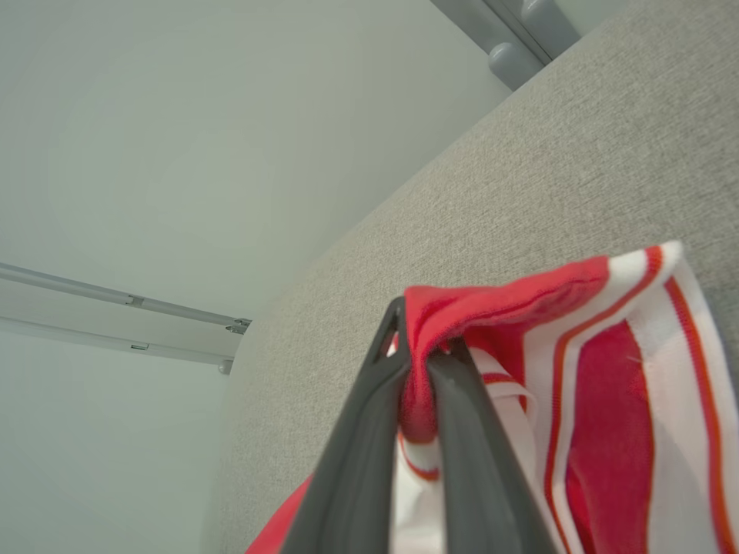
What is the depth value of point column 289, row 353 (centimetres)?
About 34.5 centimetres
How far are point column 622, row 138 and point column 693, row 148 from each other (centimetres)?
About 2.9 centimetres
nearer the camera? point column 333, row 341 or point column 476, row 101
Point column 333, row 341
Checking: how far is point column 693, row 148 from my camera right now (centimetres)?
About 12.3 centimetres
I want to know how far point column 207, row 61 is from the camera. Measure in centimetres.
About 48.3 centimetres
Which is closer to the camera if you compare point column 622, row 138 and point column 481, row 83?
Point column 622, row 138
